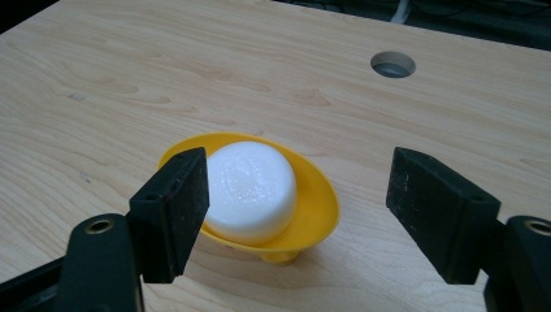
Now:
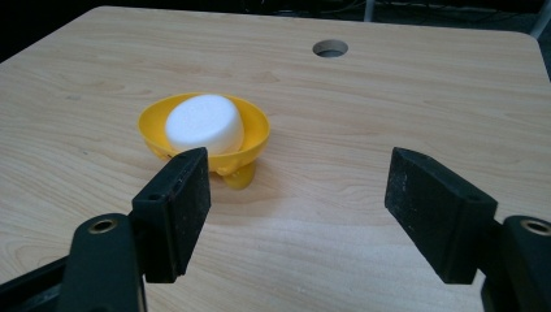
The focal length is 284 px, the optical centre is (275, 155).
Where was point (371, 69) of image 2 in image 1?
[446, 101]
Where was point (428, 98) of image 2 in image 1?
[525, 154]
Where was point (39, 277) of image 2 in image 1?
on the gripper
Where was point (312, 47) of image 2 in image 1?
[370, 60]
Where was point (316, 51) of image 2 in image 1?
[373, 64]
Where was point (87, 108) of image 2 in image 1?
[93, 115]
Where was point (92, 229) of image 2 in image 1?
on the gripper
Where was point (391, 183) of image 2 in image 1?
on the gripper
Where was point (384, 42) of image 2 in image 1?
[461, 63]
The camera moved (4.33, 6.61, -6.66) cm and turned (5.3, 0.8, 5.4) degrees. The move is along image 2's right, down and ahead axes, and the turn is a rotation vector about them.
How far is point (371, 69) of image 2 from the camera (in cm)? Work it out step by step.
Match in image 1: (446, 101)
Lens distortion: small
With the camera's turn undone = (446, 101) rotated by (-5.3, -0.8, -5.4) degrees = (434, 113)
Disparity in x = 434 - 371 = 63 px
Pixels from centre = 434 - 275 = 159 px
Depth = (focal length × move right - pixels from centre × move ahead) / disparity = (284 × 4.33 - 159 × (-6.66)) / 63 = (1229.72 - (-1058.94)) / 63 = 2288.66 / 63 = 36.3 cm
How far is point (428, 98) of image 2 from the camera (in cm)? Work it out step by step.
Match in image 1: (525, 154)
Lens distortion: small
With the camera's turn undone = (525, 154) rotated by (-5.3, -0.8, -5.4) degrees = (518, 157)
Disparity in x = 518 - 428 = 90 px
Pixels from centre = 518 - 275 = 243 px
Depth = (focal length × move right - pixels from centre × move ahead) / disparity = (284 × 4.33 - 243 × (-6.66)) / 90 = (1229.72 - (-1618.38)) / 90 = 2848.1 / 90 = 31.6 cm
